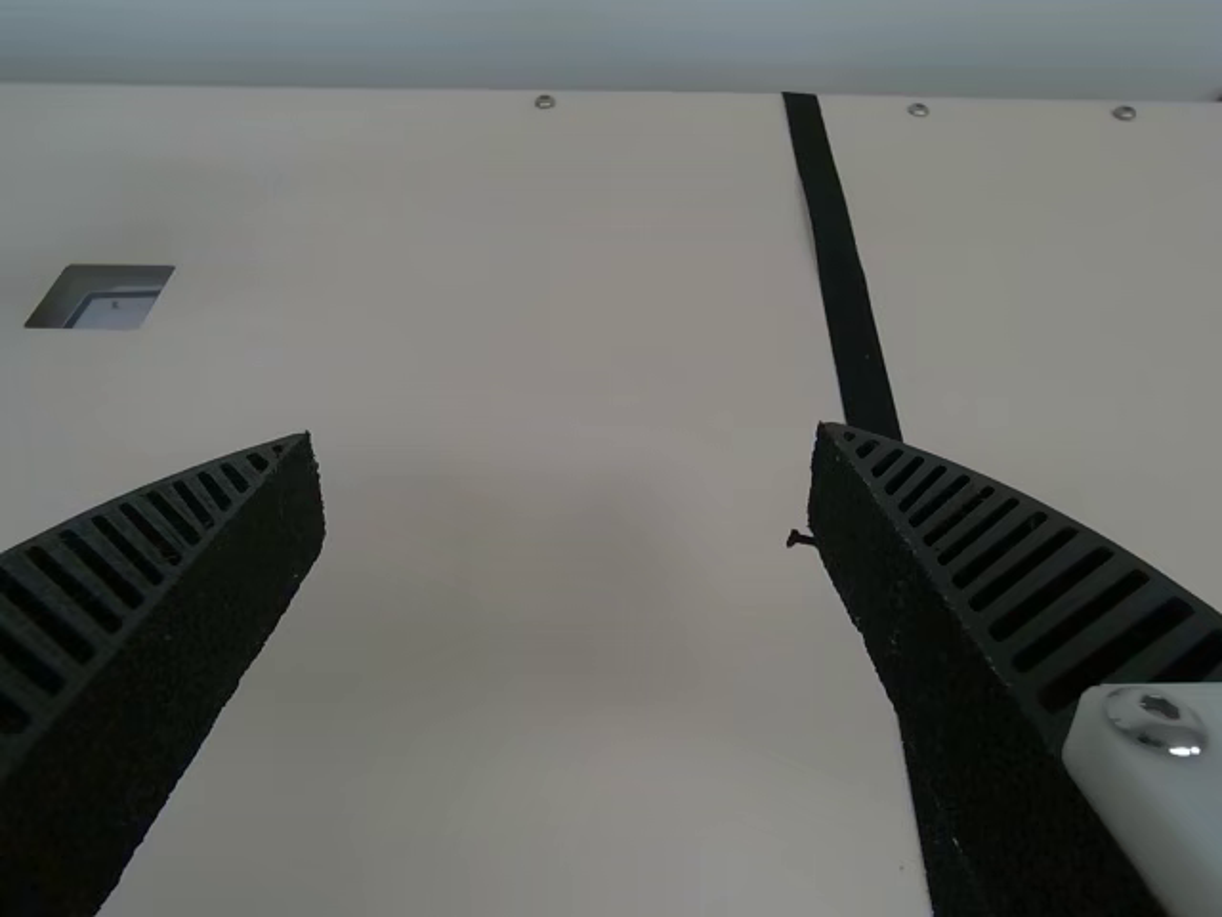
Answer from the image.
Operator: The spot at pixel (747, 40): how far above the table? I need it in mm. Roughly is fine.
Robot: Its height is 16 mm.
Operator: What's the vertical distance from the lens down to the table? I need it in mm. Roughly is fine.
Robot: The camera is at 267 mm.
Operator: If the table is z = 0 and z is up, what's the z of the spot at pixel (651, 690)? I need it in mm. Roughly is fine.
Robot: Its height is 0 mm.
